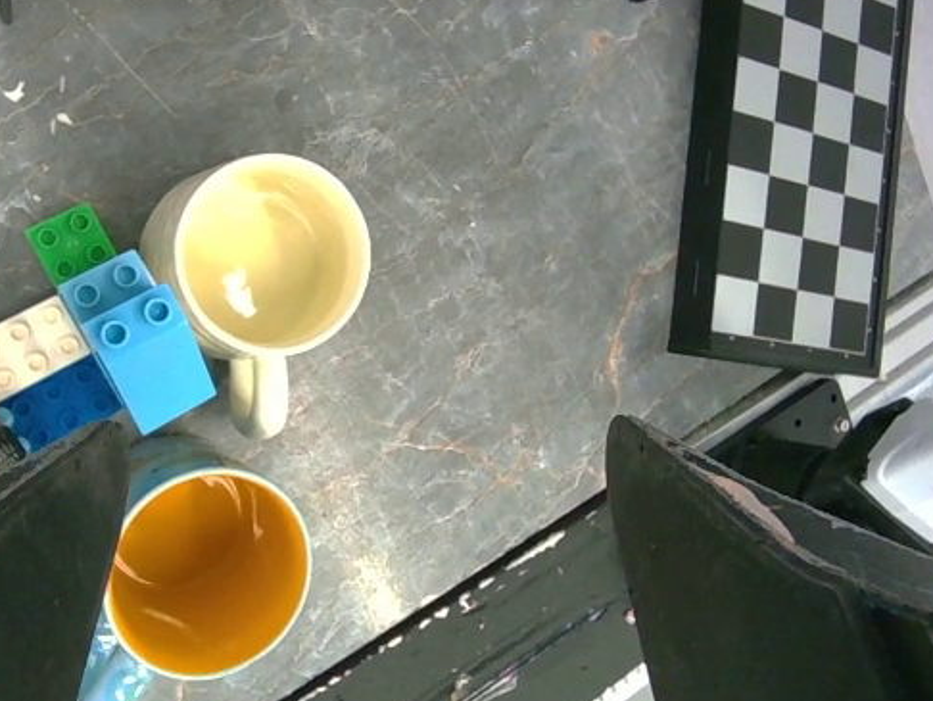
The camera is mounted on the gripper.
1. To spot the cream ceramic mug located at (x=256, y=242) near the beginning of an edge-to-edge sweep of the photo, should the sweep begin at the left or right edge?
left
2. If a zoomed-in crop is centered on the green toy block located at (x=70, y=242) and I want it on the cream ceramic mug instead, which way do I slide the crop, left or right?
right
3. If this photo were cropped to just its left half, would most of the green toy block located at (x=70, y=242) survive the crop?
yes
